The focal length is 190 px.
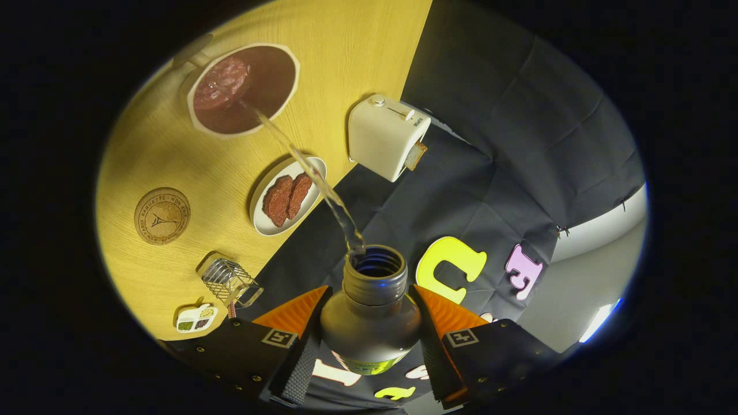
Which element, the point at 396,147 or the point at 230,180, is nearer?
the point at 230,180

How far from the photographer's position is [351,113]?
379 mm

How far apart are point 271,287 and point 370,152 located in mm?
613

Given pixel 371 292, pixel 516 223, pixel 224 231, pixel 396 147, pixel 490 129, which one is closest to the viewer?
pixel 371 292

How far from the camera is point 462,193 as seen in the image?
2.645ft

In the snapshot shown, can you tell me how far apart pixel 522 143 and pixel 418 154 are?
65.2 cm

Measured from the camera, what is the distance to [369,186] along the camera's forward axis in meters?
0.733

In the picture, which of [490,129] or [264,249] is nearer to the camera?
[264,249]

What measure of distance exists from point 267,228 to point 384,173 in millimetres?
337

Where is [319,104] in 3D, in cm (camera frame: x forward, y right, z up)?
(28.9, -10.3, 24.1)

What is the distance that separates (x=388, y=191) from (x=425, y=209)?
0.571ft

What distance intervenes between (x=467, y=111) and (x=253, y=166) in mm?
903

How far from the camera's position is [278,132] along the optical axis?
9.78 inches

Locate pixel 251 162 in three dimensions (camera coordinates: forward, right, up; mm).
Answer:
(245, -193, 97)

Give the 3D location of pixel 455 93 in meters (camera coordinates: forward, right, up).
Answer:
(0.620, 0.371, 0.634)

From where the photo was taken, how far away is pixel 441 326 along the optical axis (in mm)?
82

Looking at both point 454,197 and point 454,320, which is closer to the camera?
point 454,320

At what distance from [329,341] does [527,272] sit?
3.994 ft

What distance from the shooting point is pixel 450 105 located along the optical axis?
0.710 m

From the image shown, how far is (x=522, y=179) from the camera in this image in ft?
2.662

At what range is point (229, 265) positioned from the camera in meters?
0.265

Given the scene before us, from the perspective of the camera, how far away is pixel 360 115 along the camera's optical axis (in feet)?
1.216

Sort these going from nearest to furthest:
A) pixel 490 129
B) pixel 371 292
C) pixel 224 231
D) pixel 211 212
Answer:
pixel 371 292 < pixel 211 212 < pixel 224 231 < pixel 490 129
